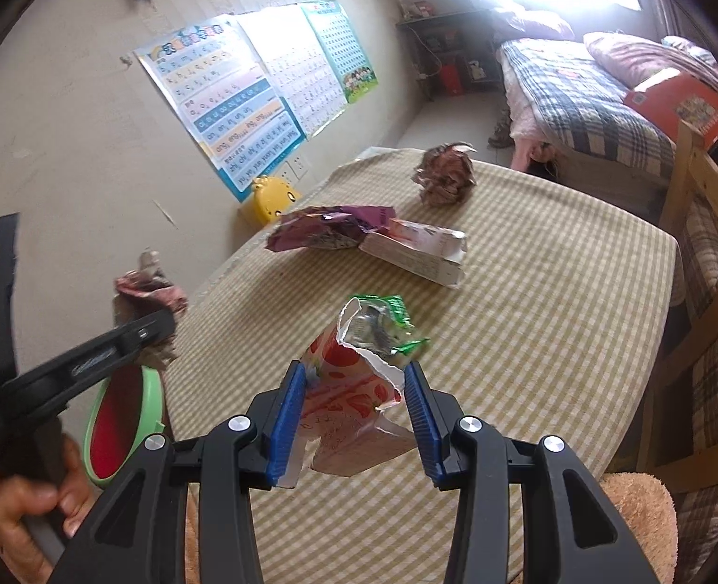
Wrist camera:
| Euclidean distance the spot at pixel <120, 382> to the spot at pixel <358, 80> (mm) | 1521 |
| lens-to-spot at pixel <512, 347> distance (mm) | 197 |
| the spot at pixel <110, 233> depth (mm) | 455 |
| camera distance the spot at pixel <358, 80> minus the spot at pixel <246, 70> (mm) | 503 |
